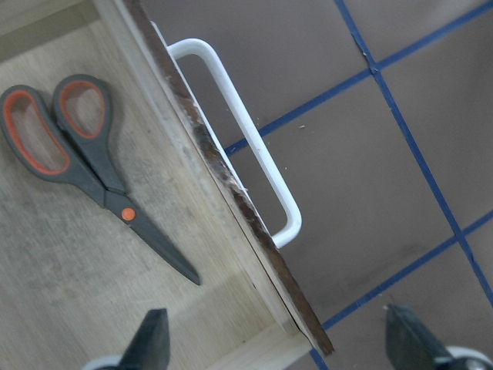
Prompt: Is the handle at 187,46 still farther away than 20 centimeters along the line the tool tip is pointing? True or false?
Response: False.

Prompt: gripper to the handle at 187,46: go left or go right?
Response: Left.

